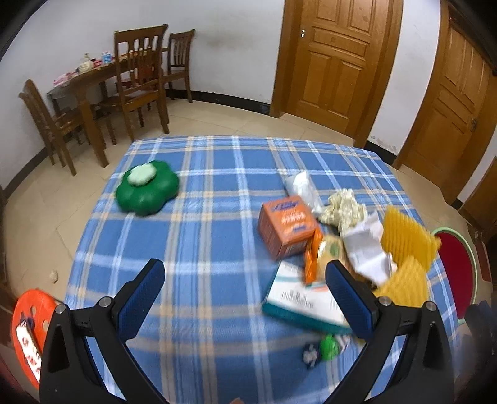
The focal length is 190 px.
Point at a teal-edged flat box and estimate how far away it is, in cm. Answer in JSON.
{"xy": [303, 303], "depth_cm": 14.2}
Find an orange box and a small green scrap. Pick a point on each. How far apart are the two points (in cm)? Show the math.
Orange box: pixel (286, 225), depth ≈ 17.3 cm
Small green scrap: pixel (329, 346), depth ≈ 12.2 cm
Offset across the image ≈ 11.2 cm
Depth offset = 17.3 − 12.2 = 5.1 cm
Distance = √(offset across the image² + depth offset²) = √(11.2² + 5.1²) = 12.3 cm
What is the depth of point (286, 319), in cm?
15.6
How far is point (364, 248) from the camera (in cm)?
14.5
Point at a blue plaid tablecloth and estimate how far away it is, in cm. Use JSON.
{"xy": [202, 236], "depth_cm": 21.1}
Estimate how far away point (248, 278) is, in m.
0.183
